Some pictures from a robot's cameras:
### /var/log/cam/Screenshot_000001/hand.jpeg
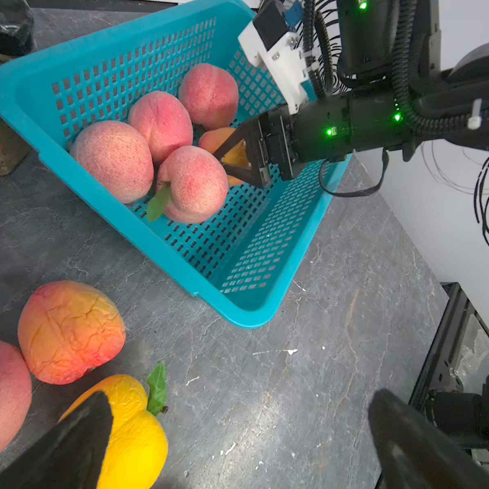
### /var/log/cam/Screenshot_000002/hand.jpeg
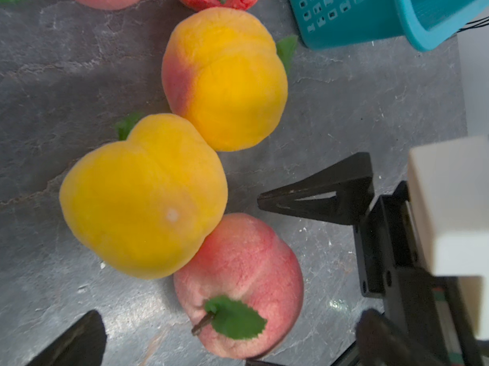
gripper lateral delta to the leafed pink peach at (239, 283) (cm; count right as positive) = 0.5
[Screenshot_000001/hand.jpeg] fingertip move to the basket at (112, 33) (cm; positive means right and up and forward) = [-11.4, 13.8, 24.0]
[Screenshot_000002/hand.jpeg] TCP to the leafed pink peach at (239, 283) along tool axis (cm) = 3.5
